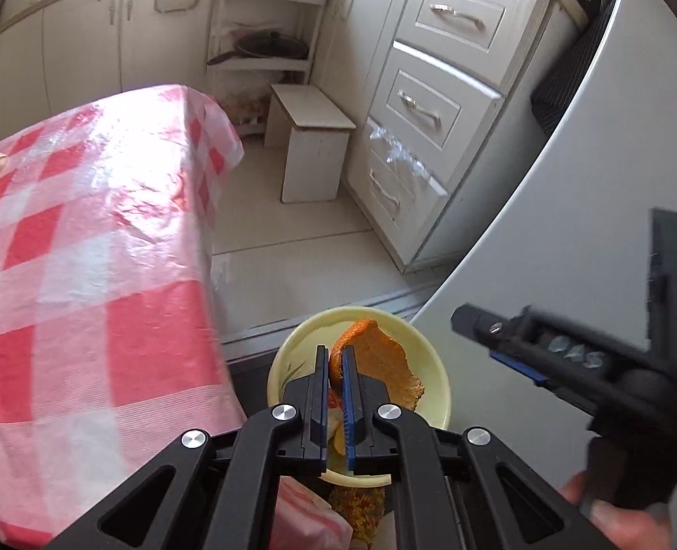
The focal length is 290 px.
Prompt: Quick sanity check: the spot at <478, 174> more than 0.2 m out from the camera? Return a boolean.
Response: True

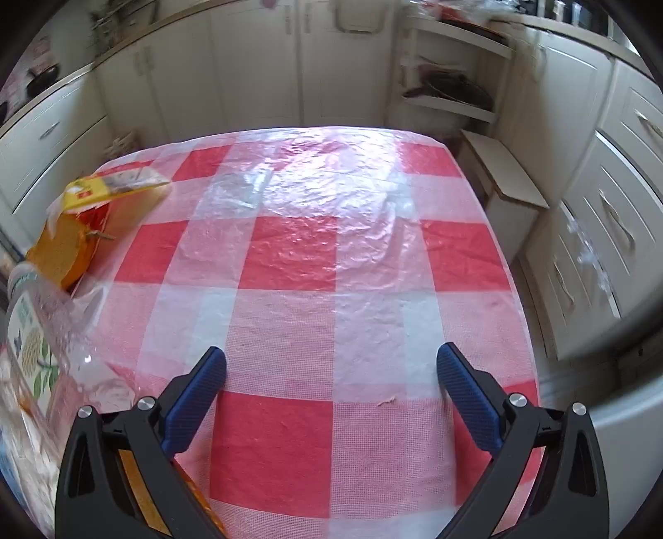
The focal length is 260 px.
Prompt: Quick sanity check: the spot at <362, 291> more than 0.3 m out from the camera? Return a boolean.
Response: False

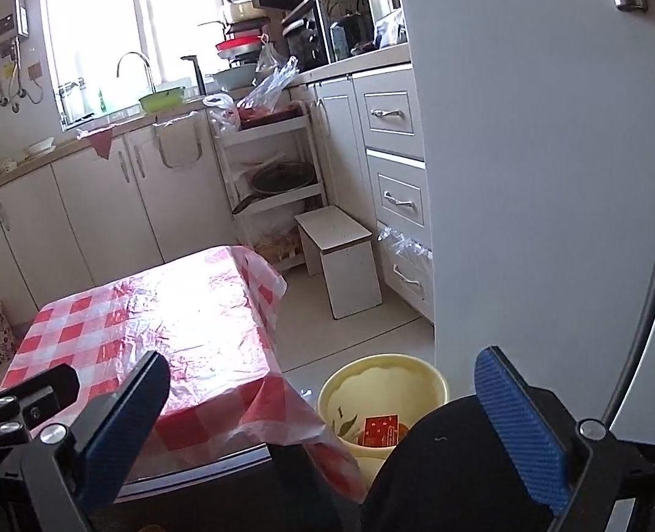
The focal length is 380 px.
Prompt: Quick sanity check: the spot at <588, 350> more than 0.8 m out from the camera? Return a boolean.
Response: False

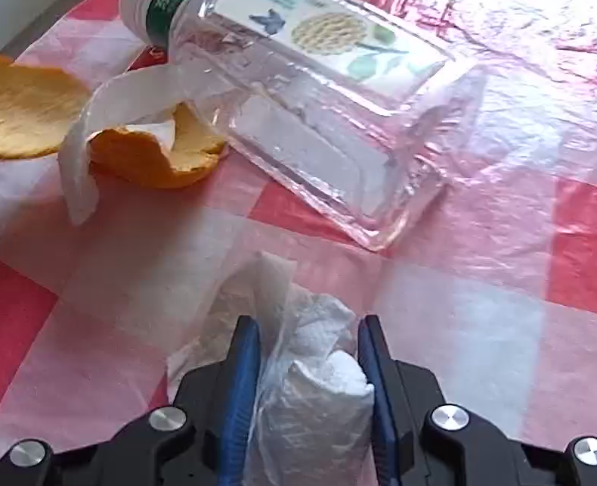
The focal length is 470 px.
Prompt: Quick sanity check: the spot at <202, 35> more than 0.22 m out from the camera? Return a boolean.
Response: False

